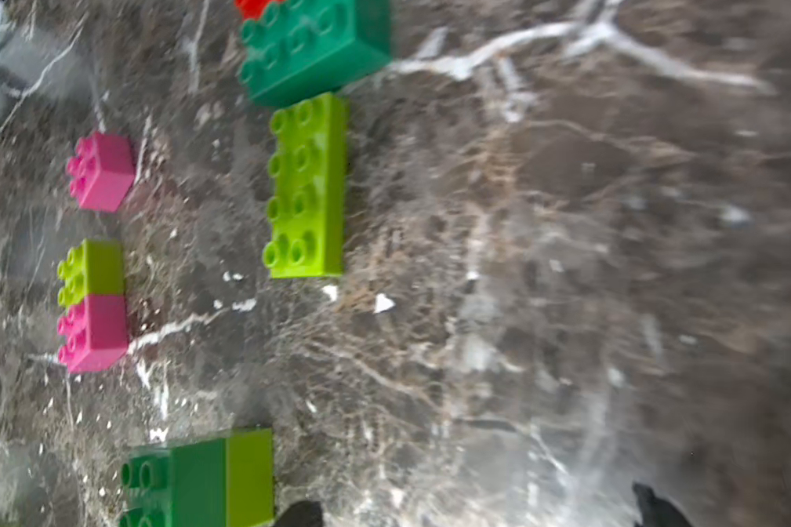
Comparing the pink brick @ (101, 169) with the long lime brick @ (305, 211), the object closer to the gripper's fingertips is the long lime brick.
depth from camera, the green toy block @ (321, 38) vs the pink brick @ (101, 169): closer
The green toy block @ (321, 38) is placed, relative to the pink brick @ (101, 169), to the right in this shot.
Toward the green toy block @ (321, 38), the long lime brick @ (305, 211) must move in the image in this vertical direction: up.
